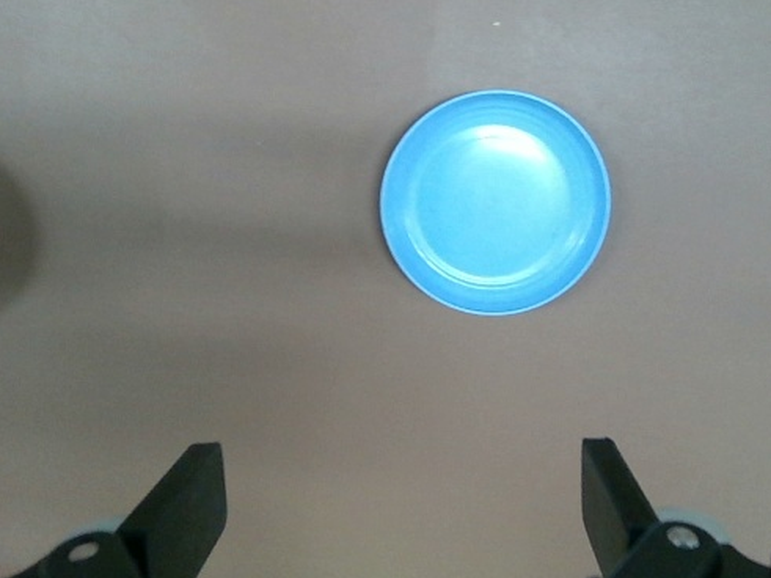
Q1. Robot: what's my move to the plate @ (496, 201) in my own frame, on all axes?
A1. It's 61 mm right, 40 mm up and 379 mm forward.

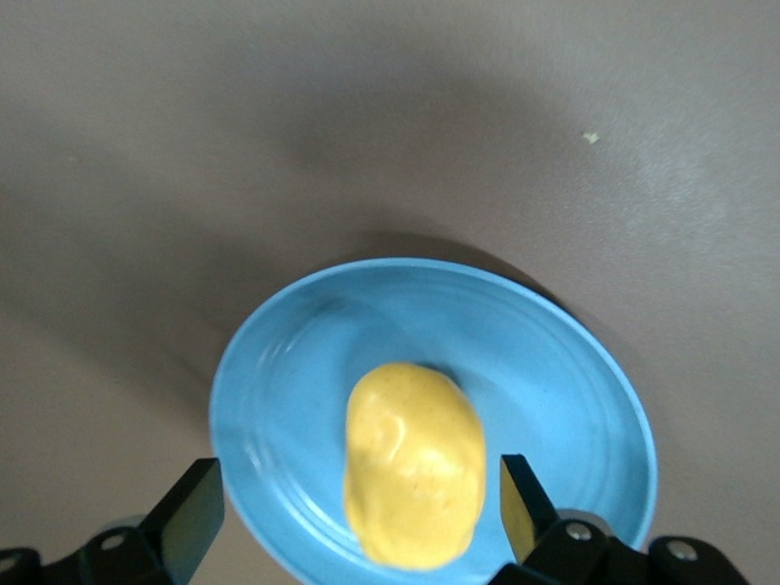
Q2. Robot: what's my move to the blue plate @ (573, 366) in my own frame, on all axes?
A2. It's 85 mm right, 27 mm up and 31 mm forward.

